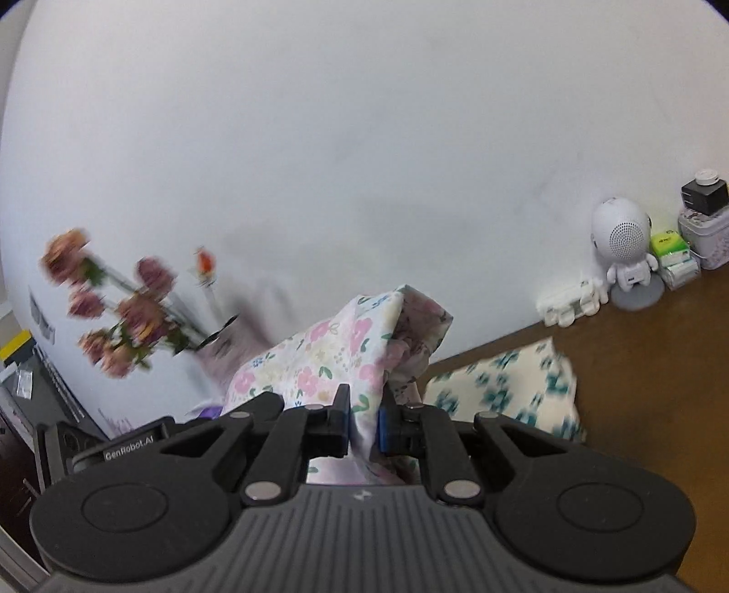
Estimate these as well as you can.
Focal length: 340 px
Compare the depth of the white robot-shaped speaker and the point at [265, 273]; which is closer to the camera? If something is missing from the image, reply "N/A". the white robot-shaped speaker
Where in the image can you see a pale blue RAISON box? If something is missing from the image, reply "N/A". N/A
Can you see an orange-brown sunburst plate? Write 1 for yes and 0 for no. 0
